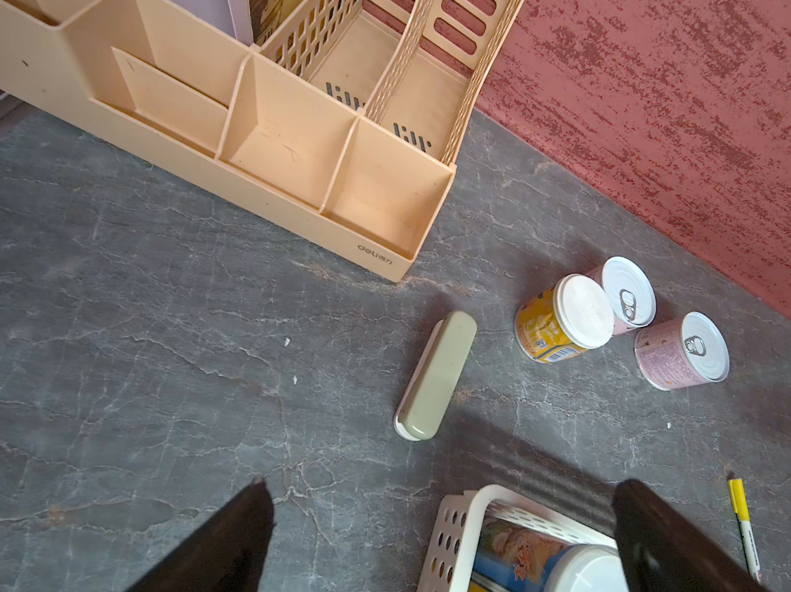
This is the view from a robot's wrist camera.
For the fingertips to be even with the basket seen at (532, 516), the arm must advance 9 centimeters.
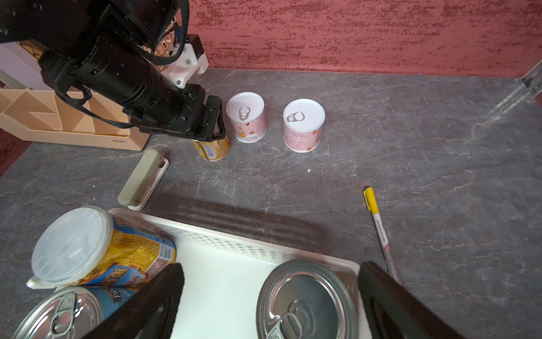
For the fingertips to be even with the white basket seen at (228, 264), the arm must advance 13 centimeters.
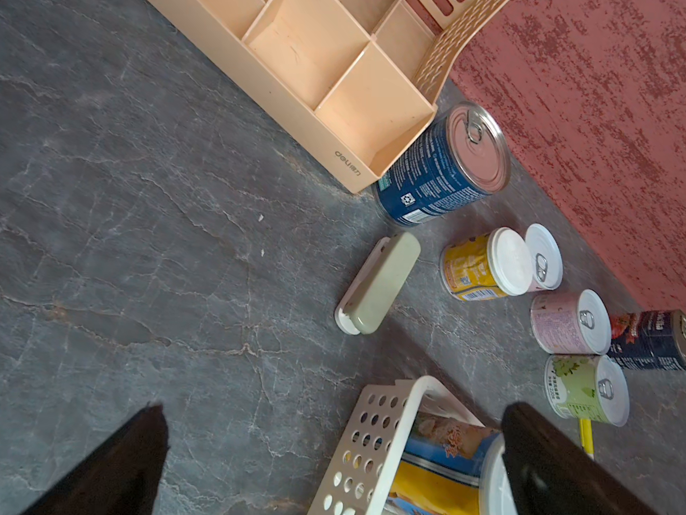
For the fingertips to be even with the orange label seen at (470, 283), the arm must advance 25 centimeters.
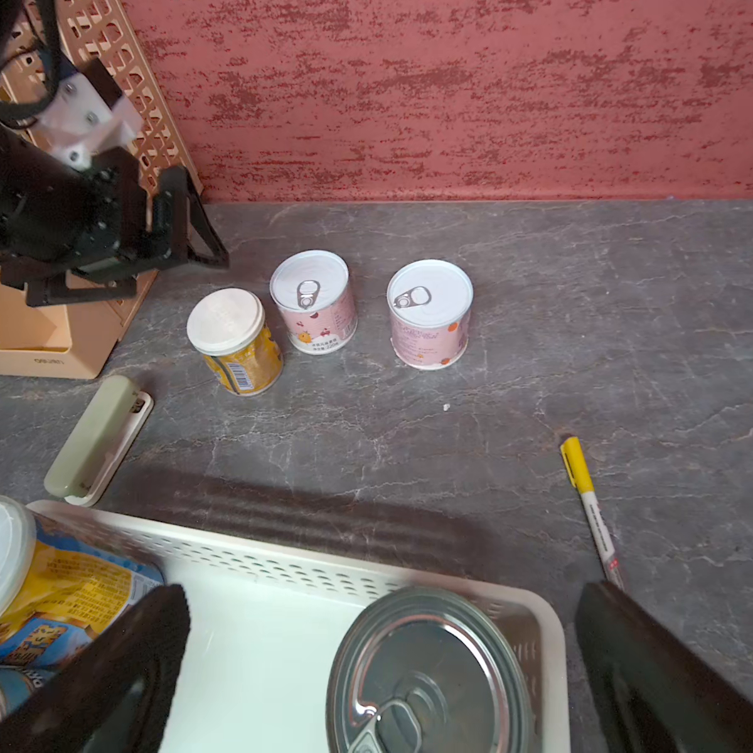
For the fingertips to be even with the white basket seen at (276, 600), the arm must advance 14 centimeters.
